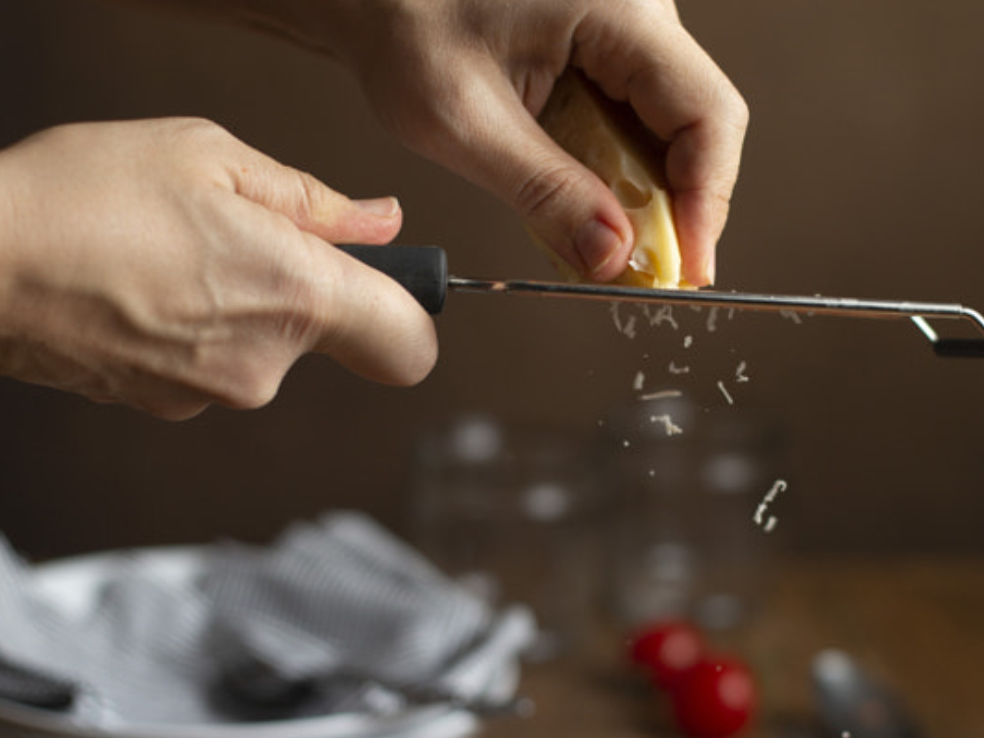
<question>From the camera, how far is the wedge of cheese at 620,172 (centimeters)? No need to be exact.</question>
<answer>88cm</answer>
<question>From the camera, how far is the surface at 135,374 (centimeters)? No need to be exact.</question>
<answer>76cm</answer>
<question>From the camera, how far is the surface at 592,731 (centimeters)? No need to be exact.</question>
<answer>123cm</answer>
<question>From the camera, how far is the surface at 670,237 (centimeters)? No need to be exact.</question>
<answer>88cm</answer>
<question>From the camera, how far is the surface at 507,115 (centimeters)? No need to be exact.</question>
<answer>88cm</answer>
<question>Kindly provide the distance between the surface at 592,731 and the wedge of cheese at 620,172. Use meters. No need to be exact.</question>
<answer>0.42m</answer>
